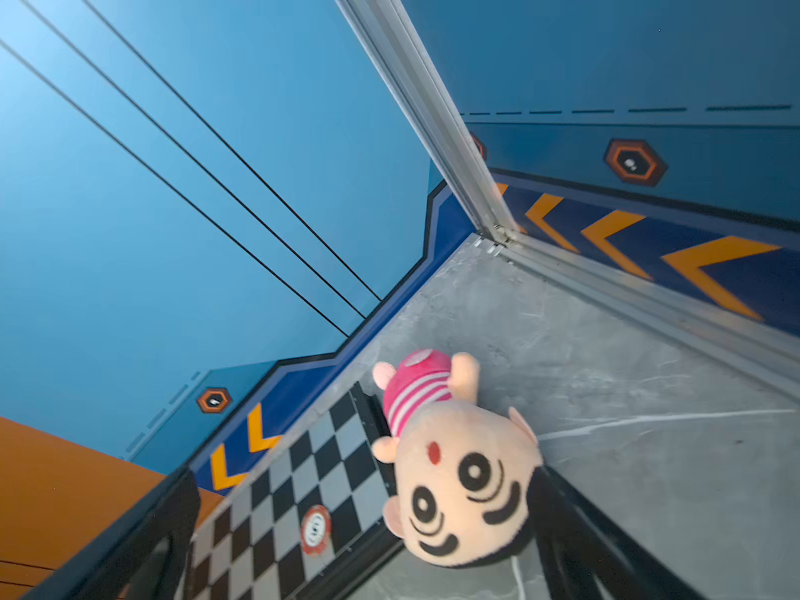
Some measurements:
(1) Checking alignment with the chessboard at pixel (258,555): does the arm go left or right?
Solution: Left.
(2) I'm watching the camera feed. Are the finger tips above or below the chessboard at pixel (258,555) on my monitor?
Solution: Above.
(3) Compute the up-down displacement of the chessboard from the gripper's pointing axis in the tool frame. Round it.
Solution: 32cm down.
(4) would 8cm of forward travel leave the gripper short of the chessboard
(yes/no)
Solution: Yes.
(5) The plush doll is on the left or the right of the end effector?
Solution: Right.
